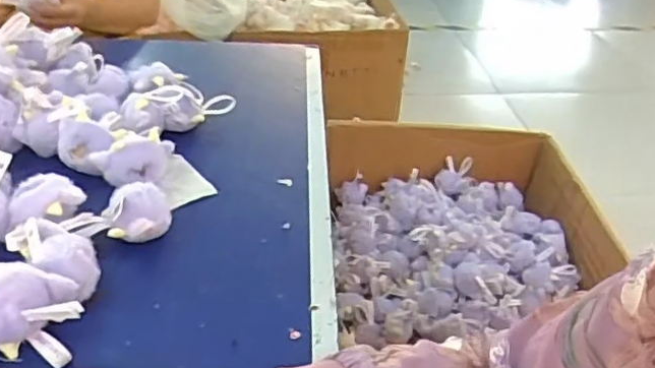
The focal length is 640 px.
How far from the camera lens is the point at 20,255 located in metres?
0.483

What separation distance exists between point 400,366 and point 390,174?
3.063 feet

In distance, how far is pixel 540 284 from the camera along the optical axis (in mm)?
1058

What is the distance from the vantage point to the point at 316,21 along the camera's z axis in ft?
5.993

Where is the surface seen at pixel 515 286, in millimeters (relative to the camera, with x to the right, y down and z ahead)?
(313, 171, 1061)

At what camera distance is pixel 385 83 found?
5.719 feet

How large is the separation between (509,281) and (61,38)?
0.769 metres

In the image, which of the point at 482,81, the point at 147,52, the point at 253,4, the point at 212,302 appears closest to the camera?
the point at 212,302

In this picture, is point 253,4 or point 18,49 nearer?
point 18,49

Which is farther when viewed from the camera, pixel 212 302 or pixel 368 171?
pixel 368 171

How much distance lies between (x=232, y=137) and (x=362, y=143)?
0.579 metres

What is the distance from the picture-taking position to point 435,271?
3.523 feet

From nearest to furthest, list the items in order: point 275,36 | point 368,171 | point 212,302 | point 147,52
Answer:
point 212,302, point 147,52, point 368,171, point 275,36

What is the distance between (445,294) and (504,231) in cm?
19.2

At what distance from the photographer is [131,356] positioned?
1.427 ft

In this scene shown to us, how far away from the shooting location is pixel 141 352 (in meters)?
0.439

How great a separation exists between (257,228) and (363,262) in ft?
1.897

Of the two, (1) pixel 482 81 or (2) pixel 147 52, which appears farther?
(1) pixel 482 81

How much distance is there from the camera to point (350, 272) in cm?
112.0

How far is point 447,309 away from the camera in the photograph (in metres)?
1.045

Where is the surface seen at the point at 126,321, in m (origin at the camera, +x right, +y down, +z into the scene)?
(-0.146, 0.100, 0.463)

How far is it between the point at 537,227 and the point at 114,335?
885 mm

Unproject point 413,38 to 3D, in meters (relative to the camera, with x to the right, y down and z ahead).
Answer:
(0.320, -0.543, 2.370)
